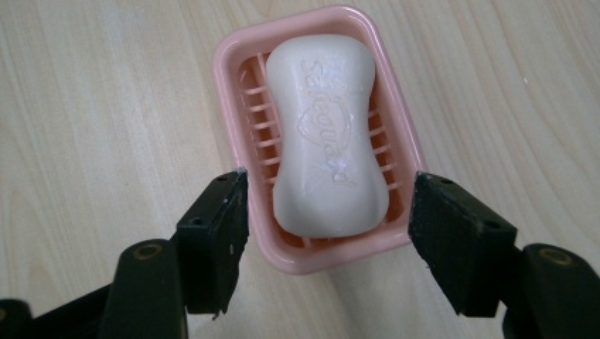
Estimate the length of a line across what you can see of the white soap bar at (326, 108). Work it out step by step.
Real span ~ 9.0 cm
Edge pixels: (322, 34), (333, 236)
Apparent span = sqrt((333 - 322)**2 + (236 - 34)**2) = 202 px
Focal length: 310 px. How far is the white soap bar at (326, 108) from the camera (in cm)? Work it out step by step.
Depth = focal length * real span / apparent span = 310 * 9.0 / 202 = 13.8 cm
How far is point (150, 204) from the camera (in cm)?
17.1
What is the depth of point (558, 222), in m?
0.174
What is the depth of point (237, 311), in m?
0.164
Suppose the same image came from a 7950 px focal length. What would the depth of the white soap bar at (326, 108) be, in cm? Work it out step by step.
Depth = focal length * real span / apparent span = 7950 * 9.0 / 202 = 354.2 cm
